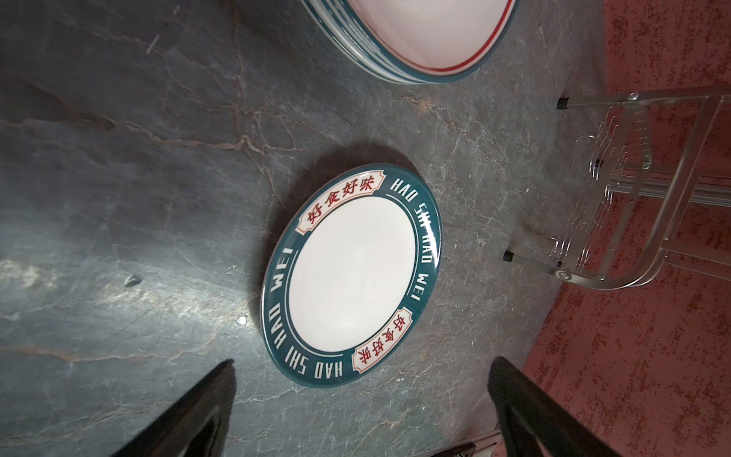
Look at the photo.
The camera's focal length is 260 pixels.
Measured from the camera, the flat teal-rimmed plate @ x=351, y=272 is 0.21 m away.
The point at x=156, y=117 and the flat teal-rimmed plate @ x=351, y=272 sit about 0.15 m from each other.
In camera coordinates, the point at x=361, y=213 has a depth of 0.20 m.
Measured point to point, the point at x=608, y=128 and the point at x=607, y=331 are 0.47 m apart.
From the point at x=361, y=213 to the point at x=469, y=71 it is 0.12 m.
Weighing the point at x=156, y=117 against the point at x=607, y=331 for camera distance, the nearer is the point at x=156, y=117.
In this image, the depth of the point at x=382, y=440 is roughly 0.33 m.
